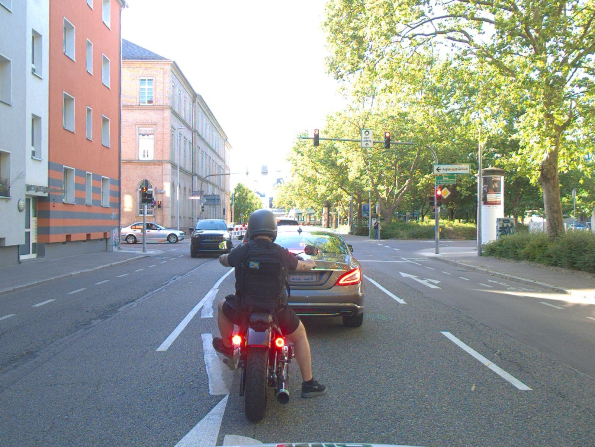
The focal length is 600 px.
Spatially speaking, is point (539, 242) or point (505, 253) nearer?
point (539, 242)

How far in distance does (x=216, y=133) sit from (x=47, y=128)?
5814 centimetres

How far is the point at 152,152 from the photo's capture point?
48.5m

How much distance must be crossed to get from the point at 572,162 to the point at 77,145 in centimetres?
2156

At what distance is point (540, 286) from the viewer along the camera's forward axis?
15714 millimetres

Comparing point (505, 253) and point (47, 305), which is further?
point (505, 253)

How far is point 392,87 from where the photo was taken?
23567mm

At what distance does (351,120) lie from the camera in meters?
53.1

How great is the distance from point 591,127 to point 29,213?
68.3ft

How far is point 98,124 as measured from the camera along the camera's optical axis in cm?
2749

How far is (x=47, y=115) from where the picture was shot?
21.6m

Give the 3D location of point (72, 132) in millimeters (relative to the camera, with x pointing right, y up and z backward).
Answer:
(-9036, 3476, -24004)

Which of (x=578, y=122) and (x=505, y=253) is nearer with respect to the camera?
(x=505, y=253)

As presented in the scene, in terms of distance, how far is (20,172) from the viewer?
1920 cm

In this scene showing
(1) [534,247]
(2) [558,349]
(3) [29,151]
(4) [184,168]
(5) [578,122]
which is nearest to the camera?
(2) [558,349]

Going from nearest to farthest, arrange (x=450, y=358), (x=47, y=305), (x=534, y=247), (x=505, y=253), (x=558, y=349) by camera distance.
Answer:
1. (x=450, y=358)
2. (x=558, y=349)
3. (x=47, y=305)
4. (x=534, y=247)
5. (x=505, y=253)

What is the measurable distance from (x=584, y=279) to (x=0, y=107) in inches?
681

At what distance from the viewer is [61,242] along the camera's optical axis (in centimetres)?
2304

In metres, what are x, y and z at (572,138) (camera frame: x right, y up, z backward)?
(10.21, 2.99, -22.33)

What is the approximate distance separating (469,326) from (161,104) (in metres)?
42.5

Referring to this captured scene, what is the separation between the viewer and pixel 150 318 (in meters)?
9.67

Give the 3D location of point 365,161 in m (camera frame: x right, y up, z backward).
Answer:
(6.23, 5.45, -55.22)

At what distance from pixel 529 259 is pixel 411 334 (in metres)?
14.9
